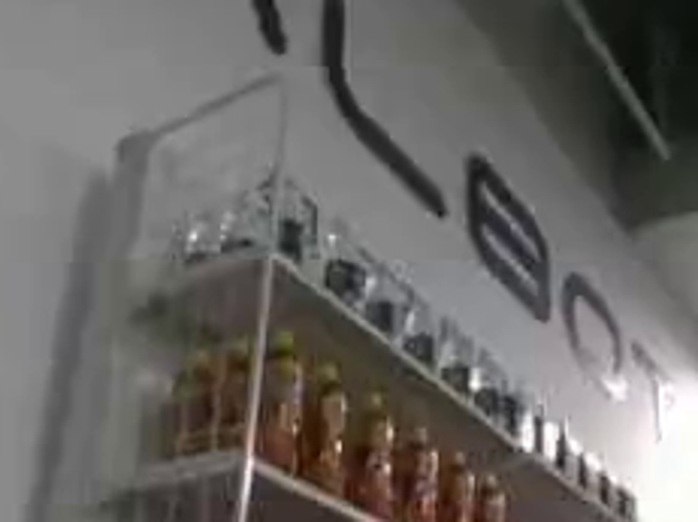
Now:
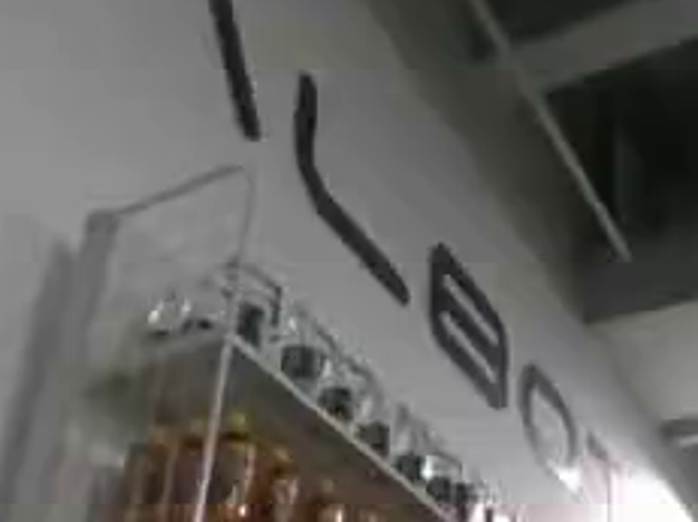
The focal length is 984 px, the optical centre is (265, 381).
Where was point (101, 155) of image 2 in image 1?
[127, 76]
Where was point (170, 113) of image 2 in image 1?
[195, 29]
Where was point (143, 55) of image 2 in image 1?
out of view
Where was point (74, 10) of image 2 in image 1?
out of view
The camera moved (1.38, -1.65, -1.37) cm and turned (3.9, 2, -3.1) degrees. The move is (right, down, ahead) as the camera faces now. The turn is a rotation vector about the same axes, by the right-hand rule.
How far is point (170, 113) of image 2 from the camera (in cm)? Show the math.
In image 1: (195, 29)
Lens distortion: small
Corrected for the turn = (195, 29) rotated by (-3.9, -2, 3.1) degrees = (179, 98)
Parallax in y = 98 - 113 = -15 px
Pixels from centre = 98 - 381 = -283 px
Depth = (focal length * move down - pixels from centre * move ahead) / parallax = (984 * (-1.65) - (-283) * (-1.37)) / (-15) = (-1623.6 - 387.71) / (-15) = -2011.31 / (-15) = 134.1 cm
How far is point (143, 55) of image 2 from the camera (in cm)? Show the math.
In image 1: out of view, so can't triangulate
Estimated depth ≈ 129.3 cm
